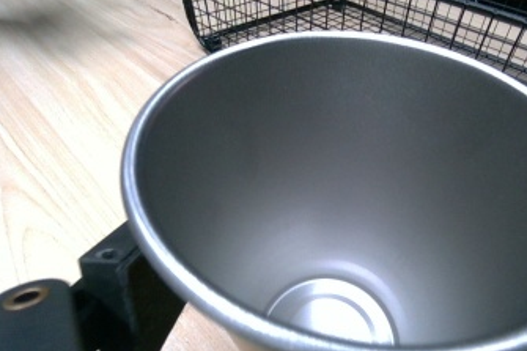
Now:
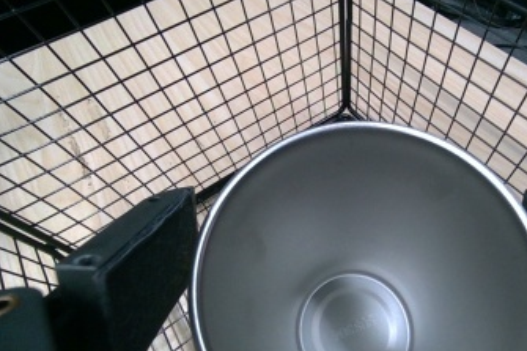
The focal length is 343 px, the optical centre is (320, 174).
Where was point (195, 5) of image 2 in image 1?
out of view
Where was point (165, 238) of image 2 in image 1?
on the gripper
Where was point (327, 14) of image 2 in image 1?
out of view
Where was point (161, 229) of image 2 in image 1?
on the gripper
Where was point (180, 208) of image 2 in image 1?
on the gripper
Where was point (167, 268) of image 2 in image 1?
on the gripper
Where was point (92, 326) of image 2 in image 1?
on the gripper
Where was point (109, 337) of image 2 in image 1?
on the gripper
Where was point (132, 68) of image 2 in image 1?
out of view
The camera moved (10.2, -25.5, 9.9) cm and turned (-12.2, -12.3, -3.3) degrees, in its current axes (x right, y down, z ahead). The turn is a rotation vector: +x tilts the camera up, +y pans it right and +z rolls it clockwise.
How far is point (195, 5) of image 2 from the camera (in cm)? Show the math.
In image 1: out of view, so can't triangulate
Estimated depth ≈ 37.3 cm
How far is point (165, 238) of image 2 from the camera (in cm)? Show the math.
In image 1: it moves with the camera, so can't triangulate
Estimated depth ≈ 7.2 cm
